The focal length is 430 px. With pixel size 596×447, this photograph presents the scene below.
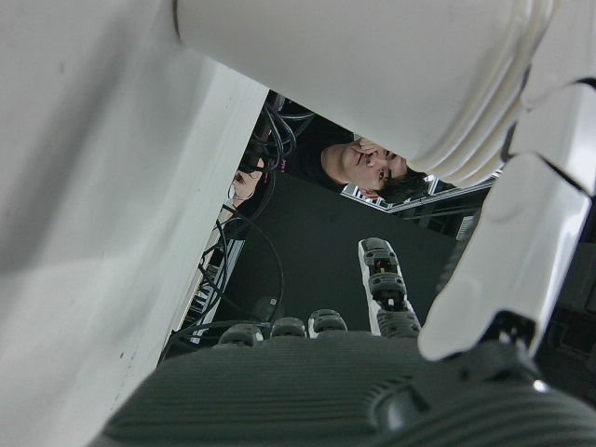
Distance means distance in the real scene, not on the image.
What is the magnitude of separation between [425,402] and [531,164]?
48mm

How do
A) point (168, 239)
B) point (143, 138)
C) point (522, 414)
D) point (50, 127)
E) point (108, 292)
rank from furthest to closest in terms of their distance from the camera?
point (168, 239) → point (108, 292) → point (143, 138) → point (50, 127) → point (522, 414)

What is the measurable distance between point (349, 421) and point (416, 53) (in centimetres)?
10.0

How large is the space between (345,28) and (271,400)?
105mm

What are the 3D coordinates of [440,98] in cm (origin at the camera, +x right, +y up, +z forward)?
(4.2, 3.8, 12.8)

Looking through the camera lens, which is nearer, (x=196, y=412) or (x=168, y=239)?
(x=196, y=412)

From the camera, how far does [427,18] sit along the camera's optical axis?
119mm

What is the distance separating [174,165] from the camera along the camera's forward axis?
0.729ft

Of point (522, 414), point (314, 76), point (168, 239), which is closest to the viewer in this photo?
point (522, 414)

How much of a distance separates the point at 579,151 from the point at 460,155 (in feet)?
0.206

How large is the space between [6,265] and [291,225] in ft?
1.690

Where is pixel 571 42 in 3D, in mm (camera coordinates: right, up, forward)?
(53, 36, 84)

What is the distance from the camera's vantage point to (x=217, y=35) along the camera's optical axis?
5.85 inches

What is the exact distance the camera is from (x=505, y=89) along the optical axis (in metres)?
0.121

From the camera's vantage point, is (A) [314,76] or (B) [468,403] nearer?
(B) [468,403]

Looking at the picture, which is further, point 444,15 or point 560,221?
point 444,15

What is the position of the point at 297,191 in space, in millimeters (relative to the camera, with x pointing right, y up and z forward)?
(-3, 53, 649)

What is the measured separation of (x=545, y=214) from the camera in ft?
0.250

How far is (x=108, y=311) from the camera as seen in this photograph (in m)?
0.215

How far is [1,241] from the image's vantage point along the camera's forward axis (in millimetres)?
110

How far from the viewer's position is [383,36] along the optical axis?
0.411ft

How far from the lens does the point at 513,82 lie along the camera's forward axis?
0.390 ft

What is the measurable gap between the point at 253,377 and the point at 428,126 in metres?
0.095
